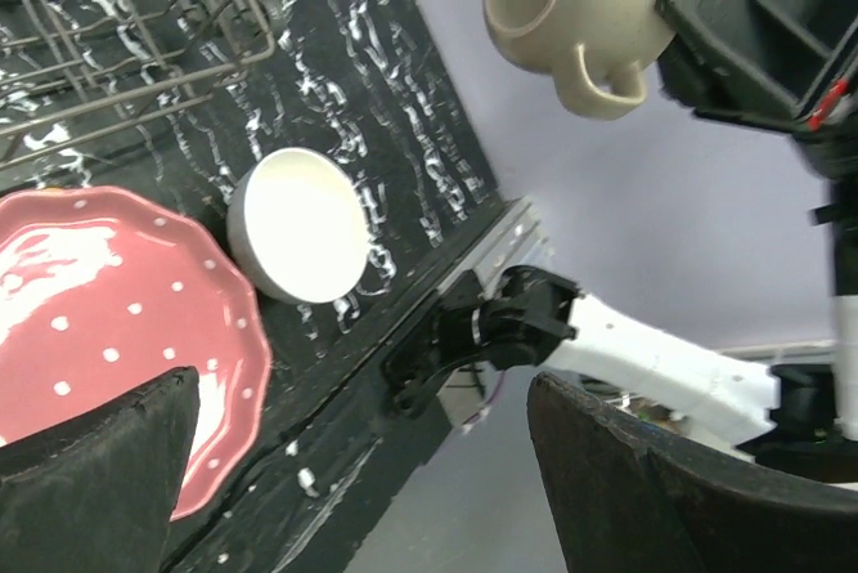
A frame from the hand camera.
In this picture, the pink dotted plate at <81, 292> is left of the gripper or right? left
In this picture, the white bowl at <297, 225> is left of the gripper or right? left
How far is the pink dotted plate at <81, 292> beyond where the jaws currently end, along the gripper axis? about 12.7cm
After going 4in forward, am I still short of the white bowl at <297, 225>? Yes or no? yes
